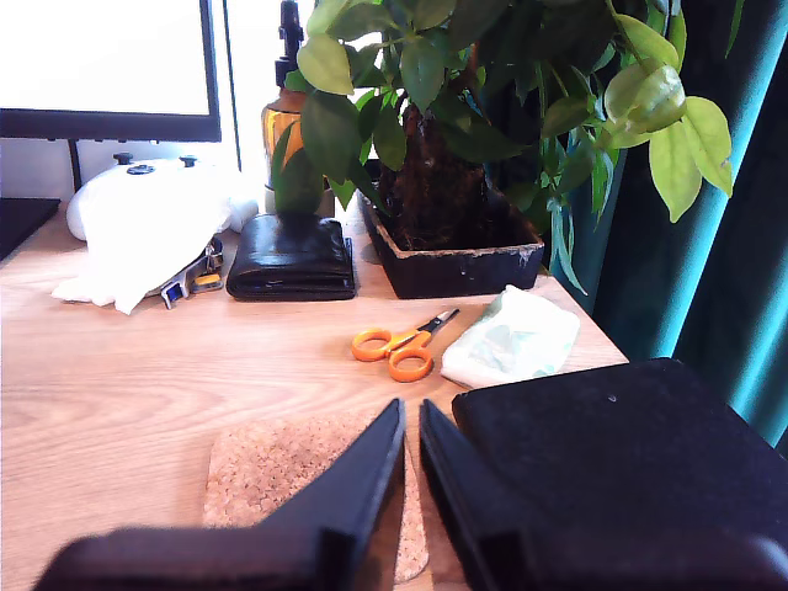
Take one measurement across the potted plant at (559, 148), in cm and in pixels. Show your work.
Physical size ≈ 32.0 cm
Endpoints: (277, 148), (730, 148)
Size in pixels = 730 - 277 = 453 px
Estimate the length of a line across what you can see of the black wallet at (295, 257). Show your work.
Physical size ≈ 8.7 cm
Endpoints: (235, 257), (351, 257)
Size in pixels = 351 - 235 = 116 px
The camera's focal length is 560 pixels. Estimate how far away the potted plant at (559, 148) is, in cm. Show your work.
Depth = focal length × physical size / size in pixels = 560 × 32.0 / 453 = 39.6 cm
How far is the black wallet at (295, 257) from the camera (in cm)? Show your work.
Depth = focal length × physical size / size in pixels = 560 × 8.7 / 116 = 42.0 cm
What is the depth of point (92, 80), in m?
0.360
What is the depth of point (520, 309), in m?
0.381
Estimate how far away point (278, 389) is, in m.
0.329
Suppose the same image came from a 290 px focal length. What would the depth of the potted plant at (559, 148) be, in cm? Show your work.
Depth = focal length × physical size / size in pixels = 290 × 32.0 / 453 = 20.5 cm
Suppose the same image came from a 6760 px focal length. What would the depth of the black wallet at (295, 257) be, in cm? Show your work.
Depth = focal length × physical size / size in pixels = 6760 × 8.7 / 116 = 507.0 cm
